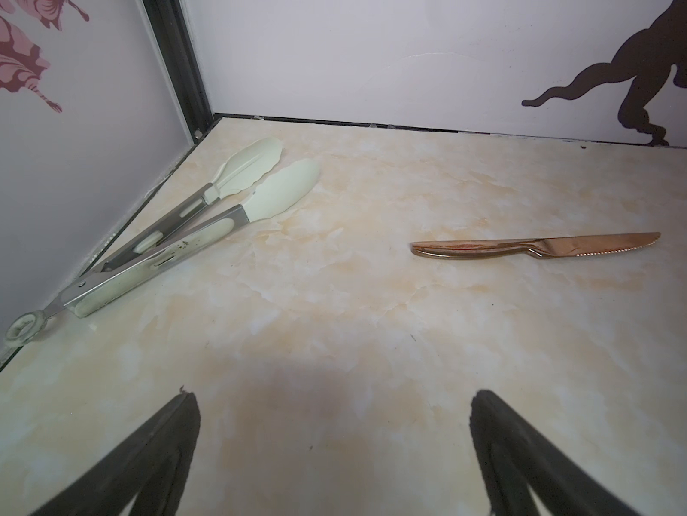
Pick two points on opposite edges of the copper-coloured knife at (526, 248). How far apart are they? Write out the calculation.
Physical span ≈ 20.6 cm
Opposite edges: (412, 253), (653, 243)
Apparent span = √((653 - 412)² + (253 - 243)²) = 241 px
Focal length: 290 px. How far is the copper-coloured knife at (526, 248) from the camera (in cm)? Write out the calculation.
Depth = focal length × physical span / apparent span = 290 × 20.6 / 241 = 24.8 cm
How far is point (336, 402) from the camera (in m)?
0.170
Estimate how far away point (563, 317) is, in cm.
20.5
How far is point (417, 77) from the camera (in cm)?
38.1
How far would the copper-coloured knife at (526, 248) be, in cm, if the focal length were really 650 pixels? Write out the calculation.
Depth = focal length × physical span / apparent span = 650 × 20.6 / 241 = 55.6 cm
